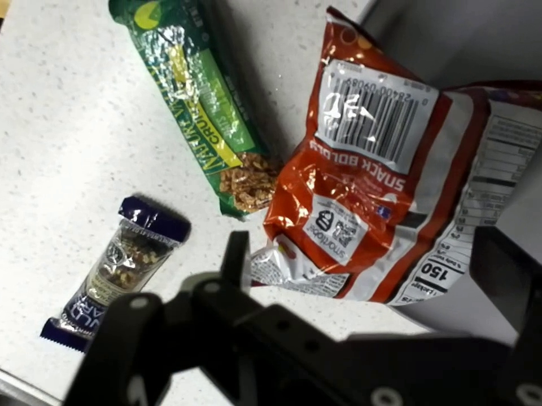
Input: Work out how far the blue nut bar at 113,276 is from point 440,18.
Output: 25.4 centimetres
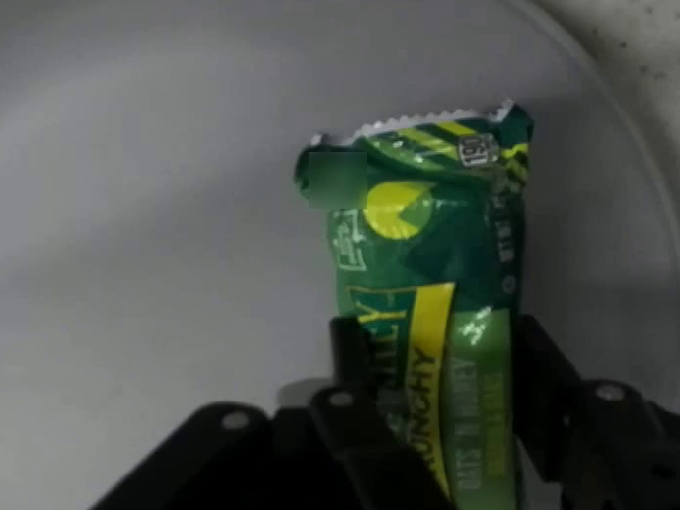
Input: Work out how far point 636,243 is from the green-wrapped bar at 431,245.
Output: 7.6 centimetres
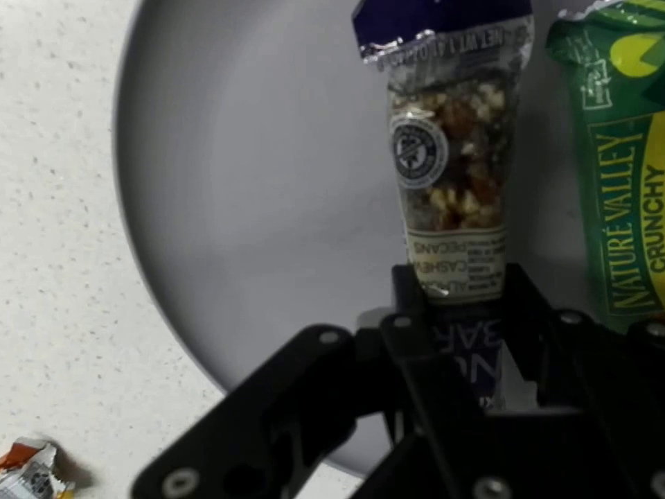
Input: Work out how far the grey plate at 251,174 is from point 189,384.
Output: 12.3 centimetres
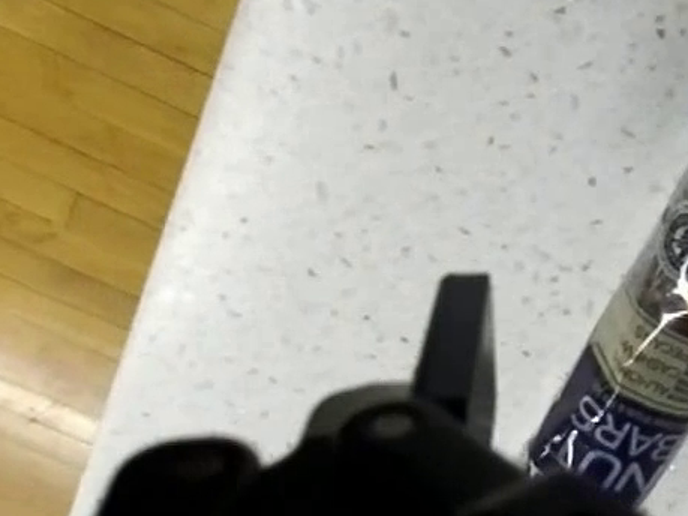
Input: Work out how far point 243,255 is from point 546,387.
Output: 8.9 centimetres
